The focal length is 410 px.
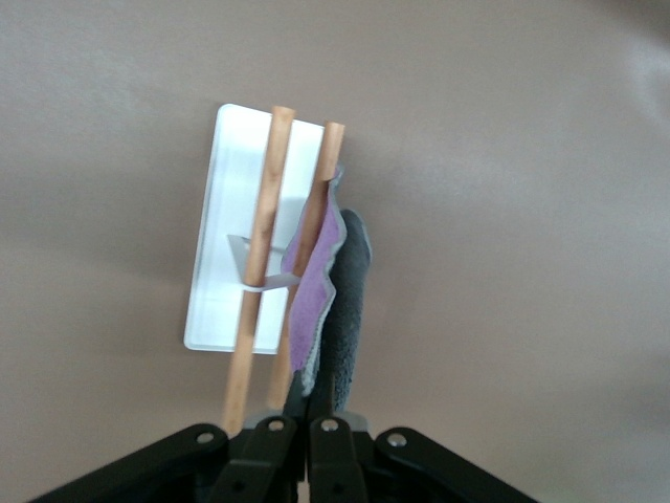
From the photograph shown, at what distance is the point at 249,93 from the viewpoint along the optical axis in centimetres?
36.1

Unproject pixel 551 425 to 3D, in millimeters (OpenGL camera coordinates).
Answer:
(326, -260, -615)

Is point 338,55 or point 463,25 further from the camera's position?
point 463,25

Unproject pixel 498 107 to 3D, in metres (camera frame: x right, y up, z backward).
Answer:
(0.174, 0.161, -0.437)

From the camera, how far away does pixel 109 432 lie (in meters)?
0.41

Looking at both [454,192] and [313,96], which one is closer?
[313,96]

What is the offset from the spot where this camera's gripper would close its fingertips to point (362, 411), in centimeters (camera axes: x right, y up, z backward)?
(4.1, -13.0, -33.7)

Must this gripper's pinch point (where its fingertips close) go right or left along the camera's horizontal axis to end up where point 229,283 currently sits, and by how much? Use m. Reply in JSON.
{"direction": "left", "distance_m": 0.097}

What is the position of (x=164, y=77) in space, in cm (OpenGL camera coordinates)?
(-14.5, 15.0, -33.7)

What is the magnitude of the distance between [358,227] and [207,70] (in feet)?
0.76

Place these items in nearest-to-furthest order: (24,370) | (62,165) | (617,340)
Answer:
(62,165) → (24,370) → (617,340)

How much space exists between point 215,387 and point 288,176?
237 millimetres

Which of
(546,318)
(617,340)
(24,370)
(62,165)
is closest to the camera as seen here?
(62,165)

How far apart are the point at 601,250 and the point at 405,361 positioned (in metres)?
0.31

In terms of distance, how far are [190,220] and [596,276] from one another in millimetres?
527

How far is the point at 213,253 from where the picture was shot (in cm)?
39.0

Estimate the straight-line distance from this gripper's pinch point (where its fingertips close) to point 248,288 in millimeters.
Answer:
126

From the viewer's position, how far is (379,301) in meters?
0.46

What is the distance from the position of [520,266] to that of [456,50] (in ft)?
0.88

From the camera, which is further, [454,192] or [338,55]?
[454,192]

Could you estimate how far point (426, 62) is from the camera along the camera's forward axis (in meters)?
0.40

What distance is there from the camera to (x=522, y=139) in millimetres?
458

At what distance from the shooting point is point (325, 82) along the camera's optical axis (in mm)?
377

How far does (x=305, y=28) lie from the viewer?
0.36m

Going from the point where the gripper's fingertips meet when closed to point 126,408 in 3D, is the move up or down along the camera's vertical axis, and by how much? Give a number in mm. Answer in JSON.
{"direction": "down", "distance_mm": 93}

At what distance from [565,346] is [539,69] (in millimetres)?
374

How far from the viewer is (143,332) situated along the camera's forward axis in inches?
15.52
